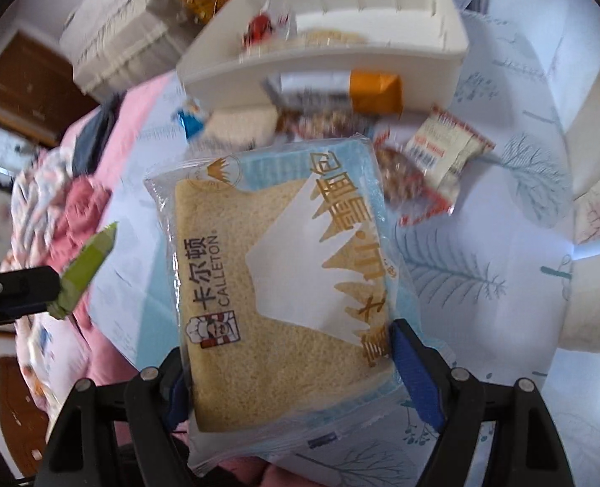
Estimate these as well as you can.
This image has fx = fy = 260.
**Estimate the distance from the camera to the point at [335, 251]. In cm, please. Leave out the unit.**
11.5

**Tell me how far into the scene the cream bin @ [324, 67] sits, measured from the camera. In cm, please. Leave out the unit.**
18.9

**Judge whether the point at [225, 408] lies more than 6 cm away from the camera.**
Yes.

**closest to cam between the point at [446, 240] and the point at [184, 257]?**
point at [184, 257]

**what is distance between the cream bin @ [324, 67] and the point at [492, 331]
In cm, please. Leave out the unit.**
27.6

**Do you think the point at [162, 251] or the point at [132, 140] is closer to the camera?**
point at [162, 251]

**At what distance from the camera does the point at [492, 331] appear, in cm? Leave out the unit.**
16.8

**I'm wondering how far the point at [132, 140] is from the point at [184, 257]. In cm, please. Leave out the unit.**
87.4

